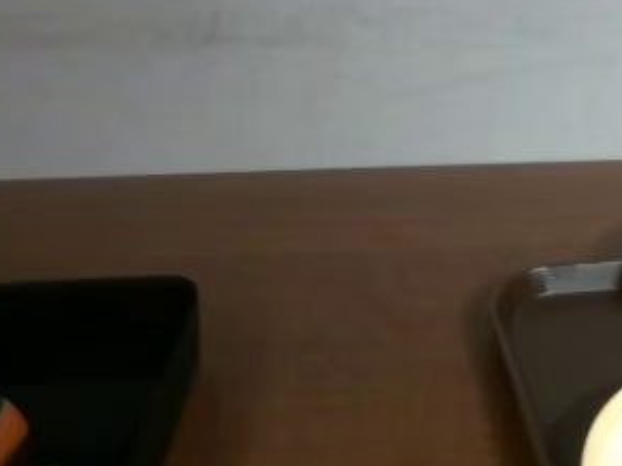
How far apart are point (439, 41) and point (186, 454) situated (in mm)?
374

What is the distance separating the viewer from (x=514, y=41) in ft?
1.79

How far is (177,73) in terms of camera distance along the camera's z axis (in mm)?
592

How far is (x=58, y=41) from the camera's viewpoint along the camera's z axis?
1.936ft

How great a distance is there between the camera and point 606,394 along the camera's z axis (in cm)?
33.4

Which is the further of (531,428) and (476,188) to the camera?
(476,188)

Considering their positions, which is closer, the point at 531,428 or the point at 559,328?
the point at 531,428

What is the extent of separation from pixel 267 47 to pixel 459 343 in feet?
1.00

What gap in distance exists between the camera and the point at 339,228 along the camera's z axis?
0.52 m

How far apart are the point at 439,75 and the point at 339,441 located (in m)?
0.34

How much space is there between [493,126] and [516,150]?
31 millimetres

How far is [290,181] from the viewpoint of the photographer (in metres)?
0.61

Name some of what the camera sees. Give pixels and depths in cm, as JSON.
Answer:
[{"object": "tray", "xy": [143, 335], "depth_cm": 40.6}]

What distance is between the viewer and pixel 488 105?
22.62 inches

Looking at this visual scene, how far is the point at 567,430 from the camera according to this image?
31.5cm

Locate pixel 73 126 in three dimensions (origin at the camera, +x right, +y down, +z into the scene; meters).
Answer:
(-0.197, -0.089, 0.627)

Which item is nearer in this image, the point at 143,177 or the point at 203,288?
the point at 203,288

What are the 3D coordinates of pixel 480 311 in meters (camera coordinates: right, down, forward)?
(0.104, 0.048, 0.412)
